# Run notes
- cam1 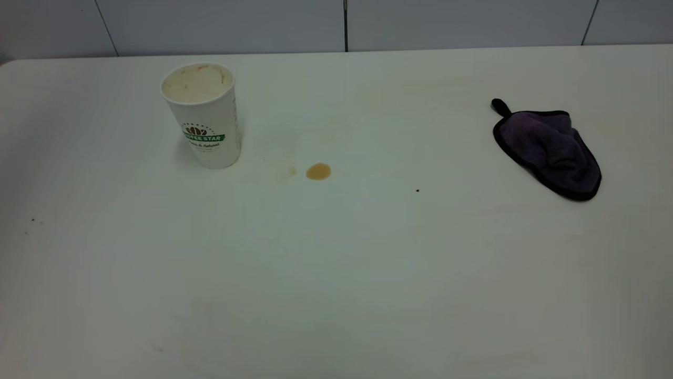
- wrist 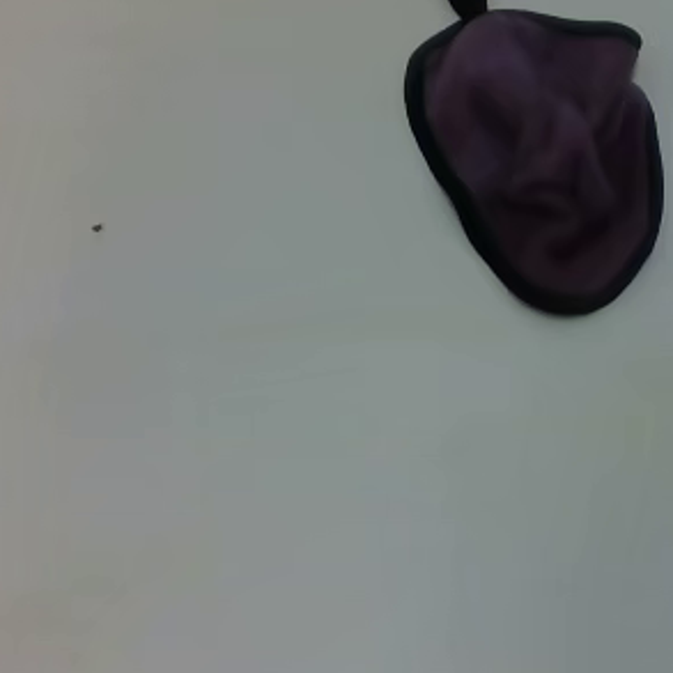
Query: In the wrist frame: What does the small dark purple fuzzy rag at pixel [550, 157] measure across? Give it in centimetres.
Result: 12.1
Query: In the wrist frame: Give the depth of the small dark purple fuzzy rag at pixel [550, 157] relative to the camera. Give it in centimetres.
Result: 58.1
